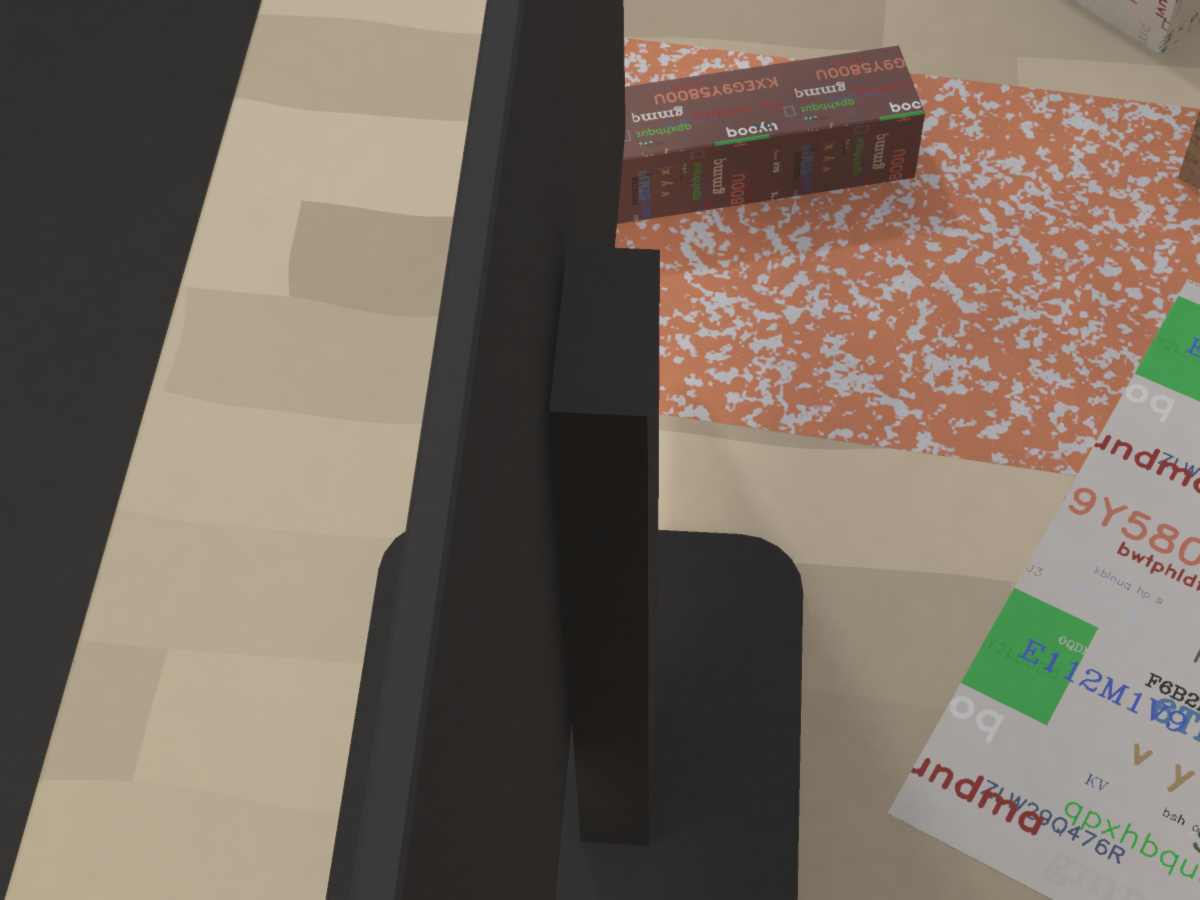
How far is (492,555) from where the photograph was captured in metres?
0.402

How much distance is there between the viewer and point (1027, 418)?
838 mm

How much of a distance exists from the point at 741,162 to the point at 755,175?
0.040 ft

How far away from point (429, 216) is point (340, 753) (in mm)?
272

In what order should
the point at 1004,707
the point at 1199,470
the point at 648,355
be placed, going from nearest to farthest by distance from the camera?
the point at 648,355 < the point at 1004,707 < the point at 1199,470

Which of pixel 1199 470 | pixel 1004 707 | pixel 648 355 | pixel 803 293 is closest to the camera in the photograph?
pixel 648 355

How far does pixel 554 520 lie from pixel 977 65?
0.494 m

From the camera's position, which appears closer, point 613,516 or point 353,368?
point 613,516

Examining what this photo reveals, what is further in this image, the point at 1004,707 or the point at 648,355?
the point at 1004,707

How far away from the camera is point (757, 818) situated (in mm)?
727

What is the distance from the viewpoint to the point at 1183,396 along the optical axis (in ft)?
2.765

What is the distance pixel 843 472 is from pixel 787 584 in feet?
0.218

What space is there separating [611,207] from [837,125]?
17.3 centimetres

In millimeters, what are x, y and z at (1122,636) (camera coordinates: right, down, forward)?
(205, 73, 778)

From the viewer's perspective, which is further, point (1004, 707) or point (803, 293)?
point (803, 293)

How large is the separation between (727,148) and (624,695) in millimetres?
331

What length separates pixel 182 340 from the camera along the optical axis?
2.862ft

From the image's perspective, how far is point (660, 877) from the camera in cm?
71.5

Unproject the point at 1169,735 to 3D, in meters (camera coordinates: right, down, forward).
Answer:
(0.217, 0.109, 0.753)

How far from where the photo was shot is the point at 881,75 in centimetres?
89.4

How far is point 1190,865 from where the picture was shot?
724mm

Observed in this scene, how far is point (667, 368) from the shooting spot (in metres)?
0.857

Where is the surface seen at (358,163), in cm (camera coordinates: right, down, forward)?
(-11.3, -13.5, 93.0)
